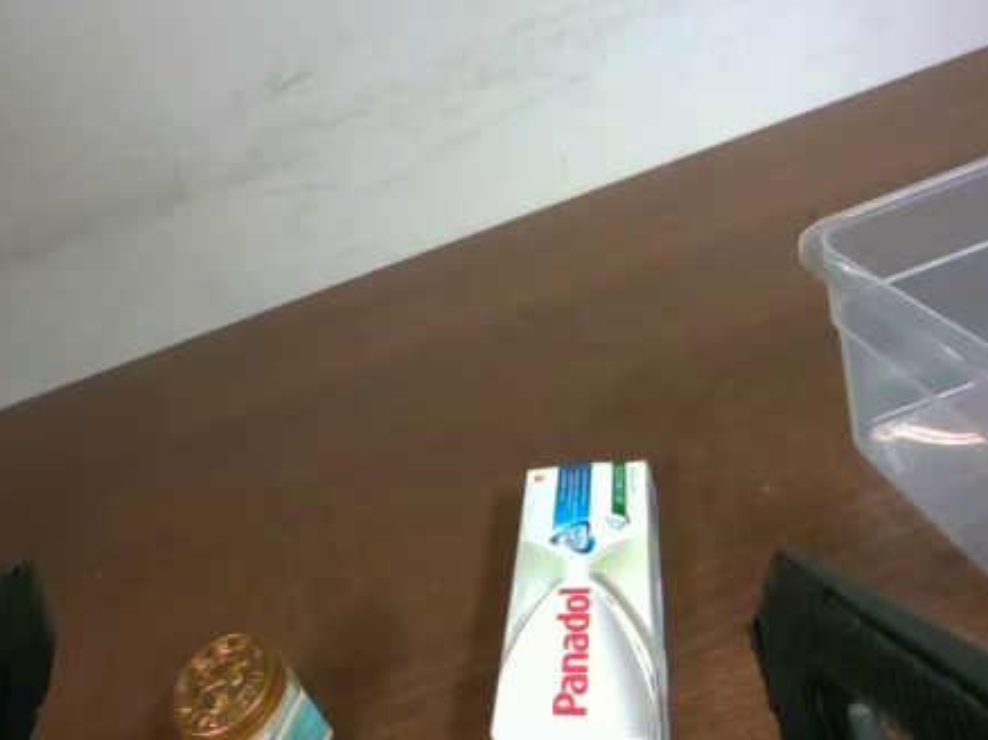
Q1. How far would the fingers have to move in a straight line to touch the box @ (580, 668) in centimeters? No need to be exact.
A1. approximately 17 cm

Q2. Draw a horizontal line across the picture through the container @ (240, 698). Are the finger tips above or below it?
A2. above

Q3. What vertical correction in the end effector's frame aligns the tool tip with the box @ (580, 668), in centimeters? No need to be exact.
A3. down 13 cm

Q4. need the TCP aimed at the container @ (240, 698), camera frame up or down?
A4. down

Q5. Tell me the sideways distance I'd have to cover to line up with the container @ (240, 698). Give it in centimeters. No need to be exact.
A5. left 5 cm

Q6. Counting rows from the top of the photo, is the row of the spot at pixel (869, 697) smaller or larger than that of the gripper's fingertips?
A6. larger

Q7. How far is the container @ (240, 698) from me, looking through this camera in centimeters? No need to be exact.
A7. approximately 23 cm

